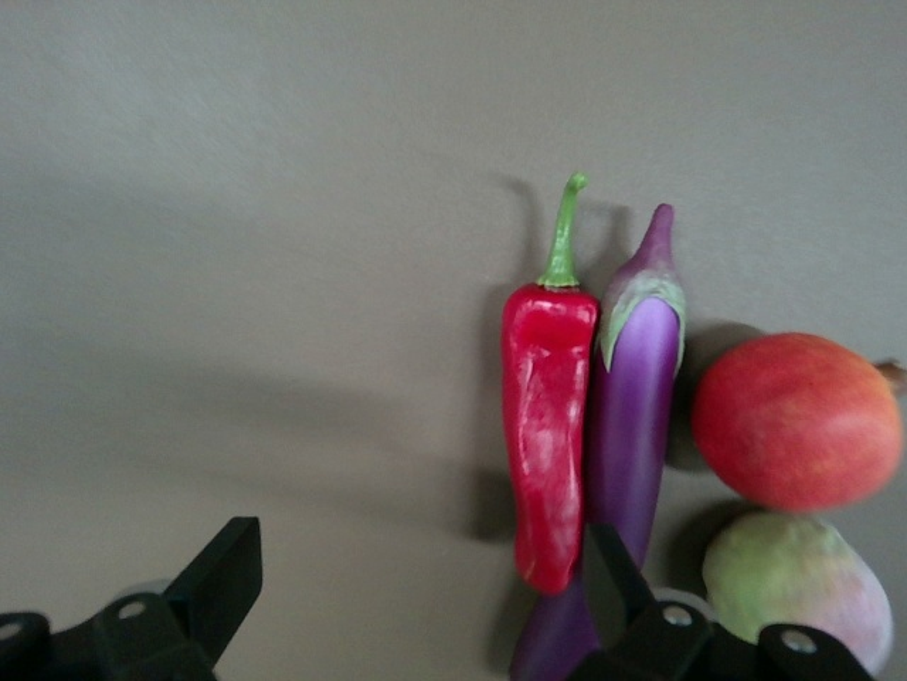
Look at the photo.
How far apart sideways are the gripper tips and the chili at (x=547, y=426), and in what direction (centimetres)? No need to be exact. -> 5 cm right
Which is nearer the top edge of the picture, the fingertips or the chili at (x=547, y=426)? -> The chili at (x=547, y=426)
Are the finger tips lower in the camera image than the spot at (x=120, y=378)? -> Yes
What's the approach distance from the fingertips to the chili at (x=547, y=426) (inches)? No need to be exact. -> Approximately 3 in
